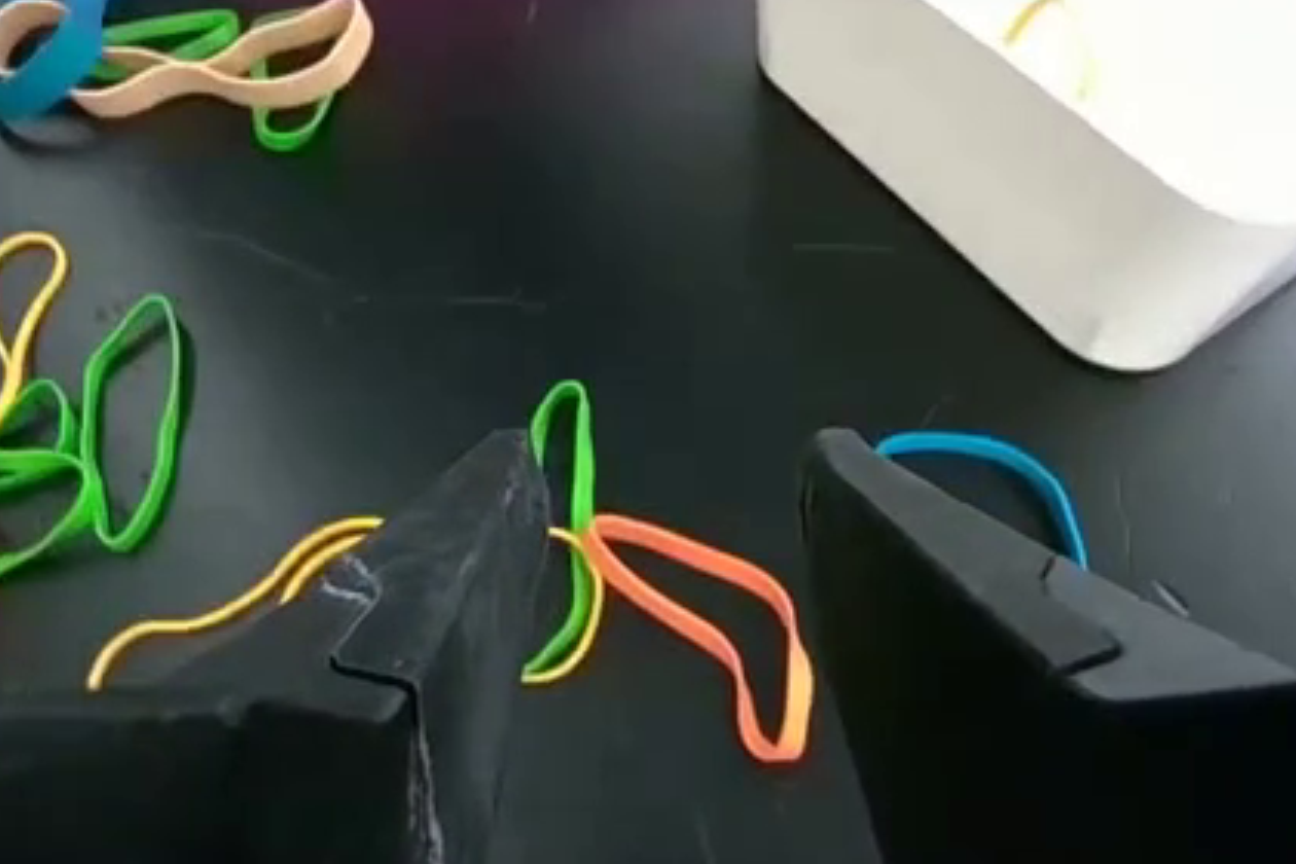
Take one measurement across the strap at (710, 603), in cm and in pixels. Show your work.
True span ≈ 6.3 cm
Opposite edges: (643, 522), (808, 721)
Apparent span = √((808 - 643)² + (721 - 522)²) = 259 px
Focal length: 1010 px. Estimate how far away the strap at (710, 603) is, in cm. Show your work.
Distance = focal length · true span / apparent span = 1010 · 6.3 / 259 = 24.6 cm
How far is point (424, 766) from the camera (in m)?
0.061
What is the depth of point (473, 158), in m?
0.349
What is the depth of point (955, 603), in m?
0.070
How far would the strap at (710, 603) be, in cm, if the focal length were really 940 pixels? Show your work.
Distance = focal length · true span / apparent span = 940 · 6.3 / 259 = 22.9 cm
